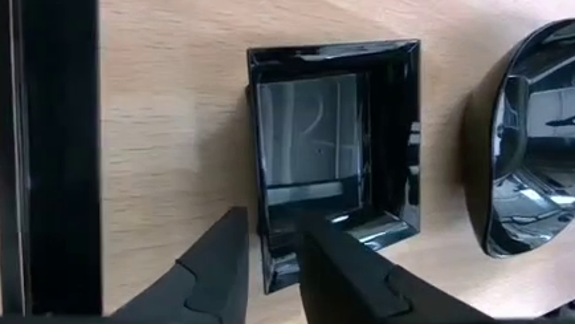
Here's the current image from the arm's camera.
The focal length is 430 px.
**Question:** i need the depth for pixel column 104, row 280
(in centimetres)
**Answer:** About 10.7 centimetres from the camera.

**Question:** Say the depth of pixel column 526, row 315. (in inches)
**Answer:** 10.3 inches.

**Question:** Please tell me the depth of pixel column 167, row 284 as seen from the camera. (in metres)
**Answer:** Close to 0.064 metres.

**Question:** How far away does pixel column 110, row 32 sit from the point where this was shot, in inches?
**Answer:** Estimated at 3.9 inches.

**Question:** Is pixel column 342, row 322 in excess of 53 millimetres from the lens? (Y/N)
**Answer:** Y

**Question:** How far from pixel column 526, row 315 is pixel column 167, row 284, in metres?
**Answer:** Somewhere around 0.260 metres.

